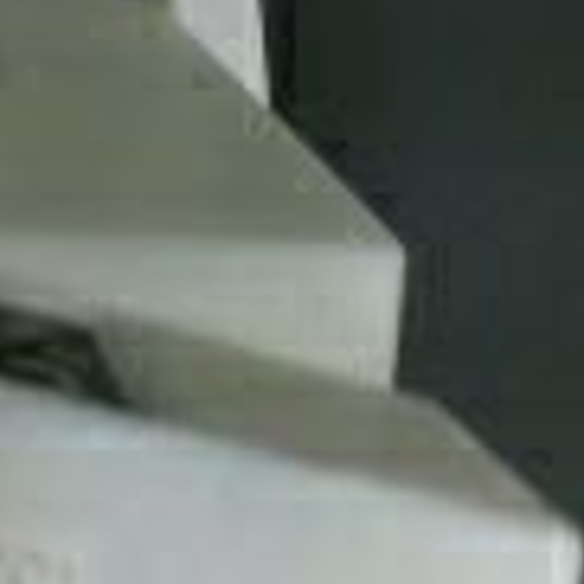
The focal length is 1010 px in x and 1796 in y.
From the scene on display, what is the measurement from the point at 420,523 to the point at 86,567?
0.114ft

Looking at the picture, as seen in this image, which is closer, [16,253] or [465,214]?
[16,253]

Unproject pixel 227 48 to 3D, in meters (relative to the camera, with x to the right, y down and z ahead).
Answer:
(-0.015, -0.032, 0.235)

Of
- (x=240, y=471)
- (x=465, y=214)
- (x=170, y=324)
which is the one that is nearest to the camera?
(x=240, y=471)

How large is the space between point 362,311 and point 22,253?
46mm

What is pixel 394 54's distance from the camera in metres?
0.288

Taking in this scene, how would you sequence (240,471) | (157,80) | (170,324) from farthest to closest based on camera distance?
(157,80) > (170,324) > (240,471)

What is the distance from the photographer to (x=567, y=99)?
0.315 m

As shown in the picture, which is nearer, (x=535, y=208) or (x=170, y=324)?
(x=170, y=324)

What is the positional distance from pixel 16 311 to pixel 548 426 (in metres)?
0.253

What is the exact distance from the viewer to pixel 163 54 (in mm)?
202

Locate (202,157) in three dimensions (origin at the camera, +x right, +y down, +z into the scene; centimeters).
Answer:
(-1.4, -1.1, 15.3)

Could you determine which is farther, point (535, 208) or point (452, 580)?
point (535, 208)

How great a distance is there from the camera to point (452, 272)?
309 millimetres

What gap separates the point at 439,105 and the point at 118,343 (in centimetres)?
19.9

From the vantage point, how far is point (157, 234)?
0.124 metres

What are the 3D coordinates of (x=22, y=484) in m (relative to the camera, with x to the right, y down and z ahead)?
(-0.024, 0.010, 0.089)

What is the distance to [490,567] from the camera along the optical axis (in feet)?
0.360

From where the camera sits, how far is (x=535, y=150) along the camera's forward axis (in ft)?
1.028

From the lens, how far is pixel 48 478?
0.089 meters

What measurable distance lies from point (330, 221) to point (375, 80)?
0.150 m

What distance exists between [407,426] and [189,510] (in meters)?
0.038

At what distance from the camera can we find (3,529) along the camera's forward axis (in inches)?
3.48
